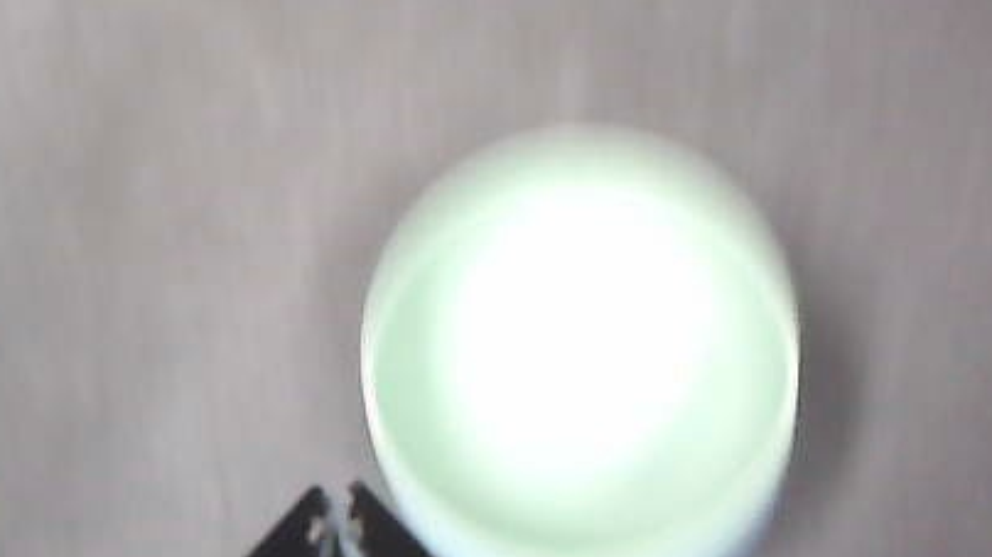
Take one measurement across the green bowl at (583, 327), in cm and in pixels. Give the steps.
True size ~ 13.9 cm
Edge pixels: (362, 375), (796, 375)
Size in pixels = 796 - 362 = 434 px
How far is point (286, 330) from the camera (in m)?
0.48
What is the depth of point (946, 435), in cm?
40.7
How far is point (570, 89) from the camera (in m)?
0.53
